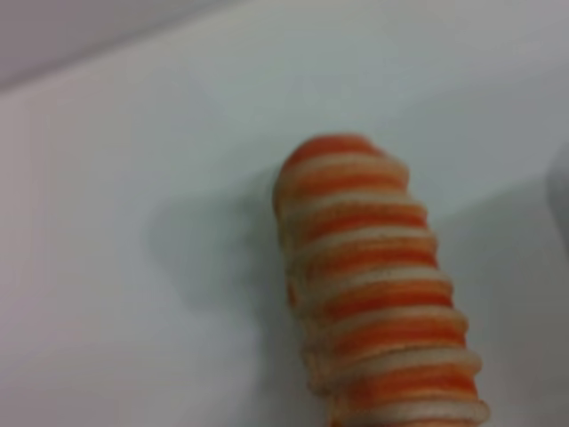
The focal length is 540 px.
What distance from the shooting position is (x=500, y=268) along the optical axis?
9.36 inches

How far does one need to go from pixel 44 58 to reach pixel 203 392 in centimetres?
18.6

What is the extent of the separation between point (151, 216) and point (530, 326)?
0.562ft

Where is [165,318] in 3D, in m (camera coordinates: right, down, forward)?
(-0.048, 0.044, 0.233)

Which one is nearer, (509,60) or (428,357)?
(428,357)

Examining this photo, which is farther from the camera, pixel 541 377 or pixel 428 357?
pixel 541 377

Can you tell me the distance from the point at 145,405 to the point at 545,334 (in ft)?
0.548

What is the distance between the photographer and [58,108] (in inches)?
10.63

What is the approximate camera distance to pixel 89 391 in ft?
0.732

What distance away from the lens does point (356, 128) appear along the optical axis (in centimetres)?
26.2

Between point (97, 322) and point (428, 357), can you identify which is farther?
point (97, 322)

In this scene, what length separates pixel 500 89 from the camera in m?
0.268

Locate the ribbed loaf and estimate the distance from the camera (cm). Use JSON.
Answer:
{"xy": [373, 285], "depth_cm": 18.5}

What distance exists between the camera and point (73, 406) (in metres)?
0.221

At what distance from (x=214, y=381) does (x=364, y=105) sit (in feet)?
0.482

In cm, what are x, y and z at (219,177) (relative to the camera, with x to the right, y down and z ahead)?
(-2.8, -1.8, 25.5)

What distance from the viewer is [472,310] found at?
0.759ft

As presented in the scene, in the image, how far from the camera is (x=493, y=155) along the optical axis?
10.09 inches
